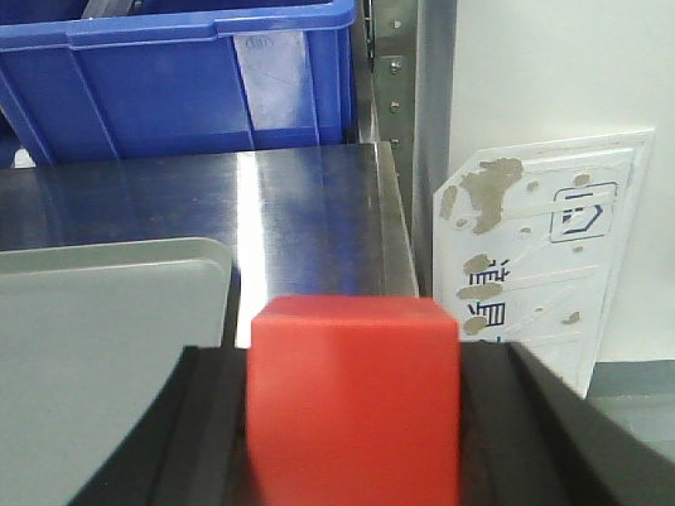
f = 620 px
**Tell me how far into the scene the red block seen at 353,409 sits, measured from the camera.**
96 mm

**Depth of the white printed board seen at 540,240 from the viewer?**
968 mm

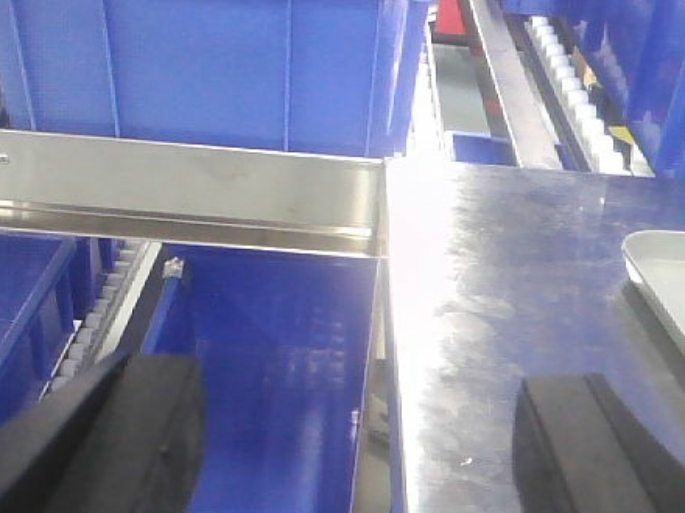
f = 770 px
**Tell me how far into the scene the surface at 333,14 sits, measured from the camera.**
555 mm

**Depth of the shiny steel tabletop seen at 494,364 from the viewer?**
373 mm

